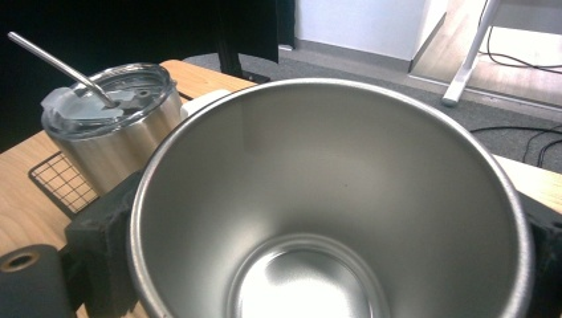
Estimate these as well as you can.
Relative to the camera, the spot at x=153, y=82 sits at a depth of 20.4 centimetres.
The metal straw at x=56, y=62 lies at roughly 18.7 centimetres from the camera.
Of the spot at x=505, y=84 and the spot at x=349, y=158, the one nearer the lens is the spot at x=349, y=158.
